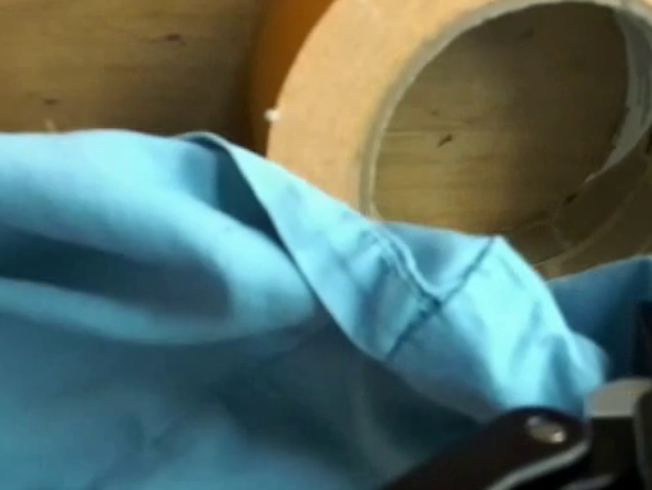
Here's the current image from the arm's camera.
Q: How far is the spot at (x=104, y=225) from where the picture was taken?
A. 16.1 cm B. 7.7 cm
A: A
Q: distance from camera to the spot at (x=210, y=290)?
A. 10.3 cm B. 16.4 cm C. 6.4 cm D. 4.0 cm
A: B
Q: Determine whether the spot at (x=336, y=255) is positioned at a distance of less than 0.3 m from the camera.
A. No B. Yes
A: B
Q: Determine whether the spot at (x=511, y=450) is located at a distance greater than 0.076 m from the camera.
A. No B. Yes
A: B
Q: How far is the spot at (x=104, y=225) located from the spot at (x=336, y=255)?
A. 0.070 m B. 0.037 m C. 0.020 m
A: B
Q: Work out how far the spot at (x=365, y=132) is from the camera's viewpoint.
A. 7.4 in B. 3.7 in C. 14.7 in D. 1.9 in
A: A
